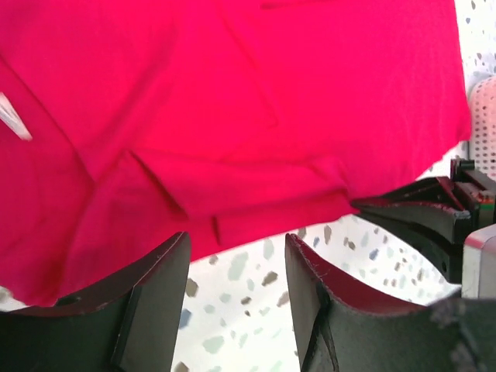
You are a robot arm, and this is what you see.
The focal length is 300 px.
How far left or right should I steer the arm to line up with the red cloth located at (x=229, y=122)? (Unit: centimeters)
Left 1.0 cm
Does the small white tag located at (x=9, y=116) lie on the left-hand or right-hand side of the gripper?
Left
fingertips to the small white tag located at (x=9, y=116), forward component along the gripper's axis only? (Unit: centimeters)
6.0 cm
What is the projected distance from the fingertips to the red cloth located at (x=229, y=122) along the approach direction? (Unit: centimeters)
13.0 cm
